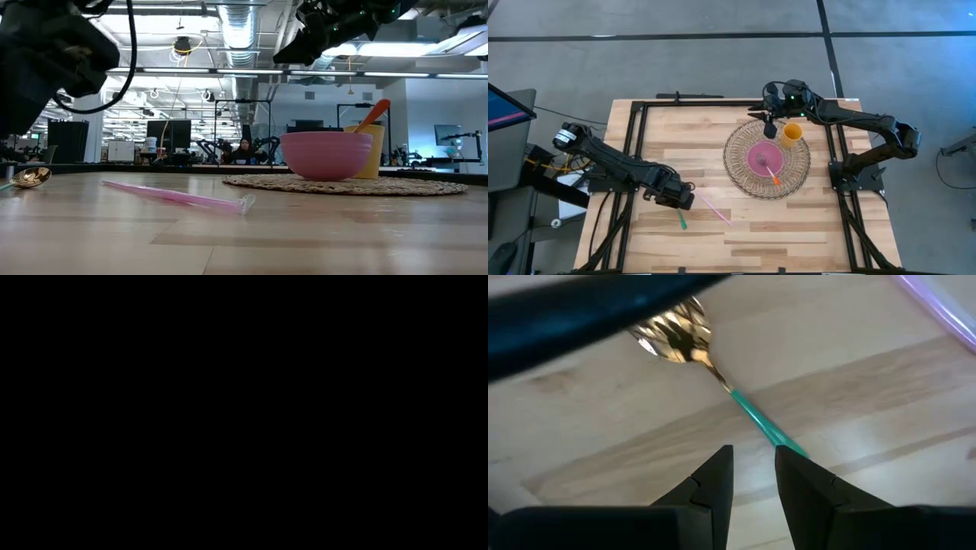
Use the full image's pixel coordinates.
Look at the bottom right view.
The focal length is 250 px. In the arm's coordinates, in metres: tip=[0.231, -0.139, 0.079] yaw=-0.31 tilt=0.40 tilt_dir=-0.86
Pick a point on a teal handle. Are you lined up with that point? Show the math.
Teal handle: at (759, 420)
Going straight down, the gripper lands at: (717, 398)
Error right in the image ≈ 0.027 m
Error up in the image ≈ -0.020 m
Image right, in the arm's axes = (cos(yaw), sin(yaw)) = (cos(-0.31), sin(-0.31)) = (0.952, -0.305)
Image up, in the arm's axes = (-sin(yaw), cos(yaw)) = (0.305, 0.952)
Move = error right × image right + error up × image up = 0.027 × (0.952, -0.305) + (-0.020) × (0.305, 0.952) = (0.020, -0.027) m
Goal = tip + move = (0.231, -0.139) + (0.020, -0.027) = (0.251, -0.166) m
Distance to move = √(0.020² + (-0.027)²) = 0.034 m
Lined up (within 0.02 m)? 0.034 ≥ 0.02, so no
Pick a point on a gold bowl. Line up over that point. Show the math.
Gold bowl: at (677, 333)
Going straight down, the gripper lands at: (717, 398)
Error right in the image ≈ -0.020 m
Error up in the image ≈ 0.043 m
Image right, in the arm's axes = (cos(yaw), sin(yaw)) = (cos(-0.31), sin(-0.31)) = (0.952, -0.305)
Image up, in the arm's axes = (-sin(yaw), cos(yaw)) = (0.305, 0.952)
Move = error right × image right + error up × image up = -0.020 × (0.952, -0.305) + 0.043 × (0.305, 0.952) = (-0.006, 0.047) m
Goal = tip + move = (0.231, -0.139) + (-0.006, 0.047) = (0.225, -0.092) m
Distance to move = √((-0.006)² + 0.047²) = 0.047 m
Lined up before the move (within 0.02 m)? 0.047 ≥ 0.02, so no
